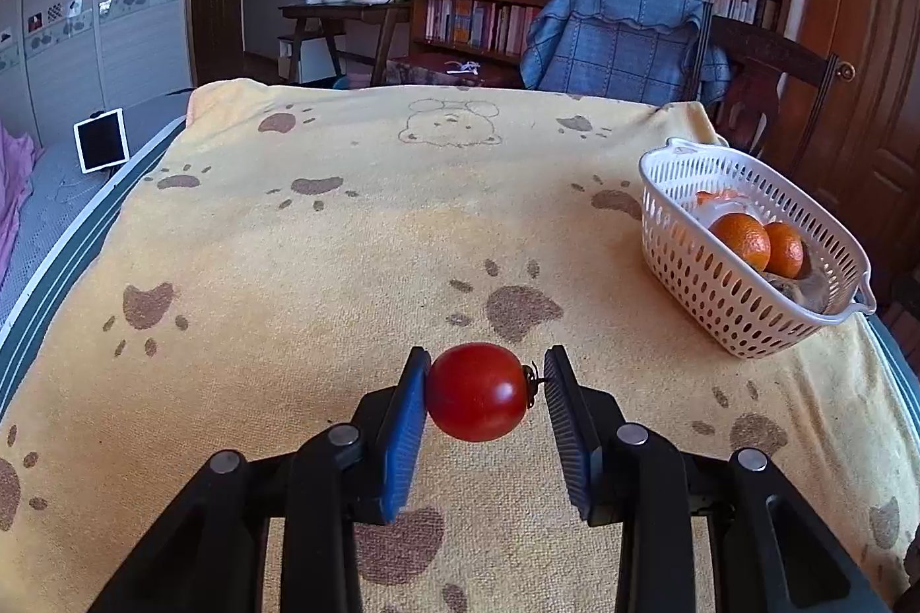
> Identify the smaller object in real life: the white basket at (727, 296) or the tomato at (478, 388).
tomato
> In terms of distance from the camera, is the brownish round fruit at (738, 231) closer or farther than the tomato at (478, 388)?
farther
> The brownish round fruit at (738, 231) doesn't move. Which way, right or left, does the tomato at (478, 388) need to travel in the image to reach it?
right
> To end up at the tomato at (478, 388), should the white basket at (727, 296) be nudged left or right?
left
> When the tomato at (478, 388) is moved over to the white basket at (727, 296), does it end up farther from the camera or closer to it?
farther
